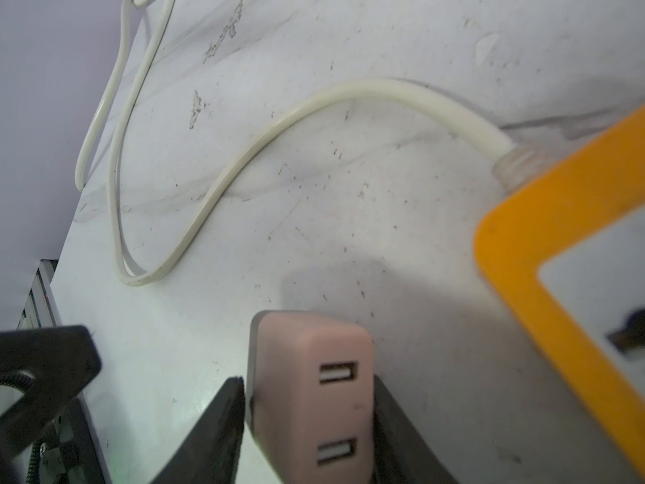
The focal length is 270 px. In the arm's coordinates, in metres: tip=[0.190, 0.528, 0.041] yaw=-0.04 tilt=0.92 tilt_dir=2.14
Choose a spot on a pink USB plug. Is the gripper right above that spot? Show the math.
Pink USB plug: at (310, 365)
Going straight down, the gripper lands at: (295, 389)
Error right in the picture ≈ 0.020 m
Error up in the picture ≈ 0.013 m
Picture right, in the arm's axes = (cos(yaw), sin(yaw)) = (cos(-0.04), sin(-0.04)) = (0.999, -0.040)
Picture up, in the arm's axes = (-sin(yaw), cos(yaw)) = (0.040, 0.999)
Move = error right × picture right + error up × picture up = 0.020 × (0.999, -0.040) + 0.013 × (0.040, 0.999) = (0.021, 0.012) m
Goal = tip + move = (0.190, 0.528) + (0.021, 0.012) = (0.211, 0.540) m
Distance to move = √(0.021² + 0.012²) = 0.024 m
Lined up (within 0.02 m)? 0.024 ≥ 0.02, so no
